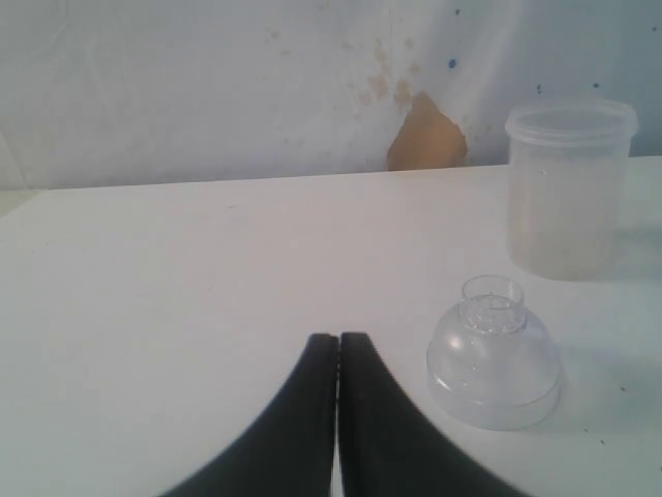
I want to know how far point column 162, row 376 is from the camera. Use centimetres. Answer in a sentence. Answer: In this image, the depth of point column 162, row 376 is roughly 40.2 cm.
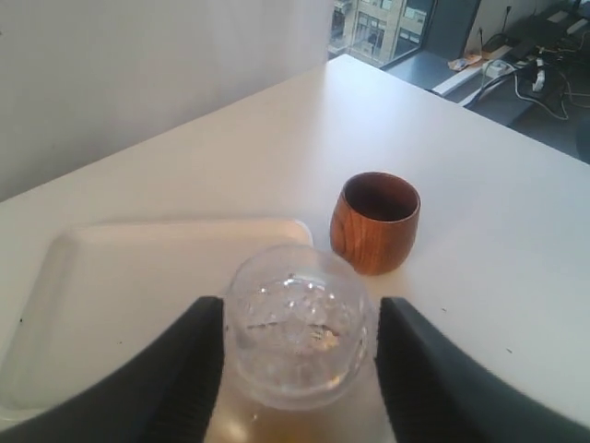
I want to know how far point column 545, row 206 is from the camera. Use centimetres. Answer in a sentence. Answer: In this image, the depth of point column 545, row 206 is roughly 50.2 cm.
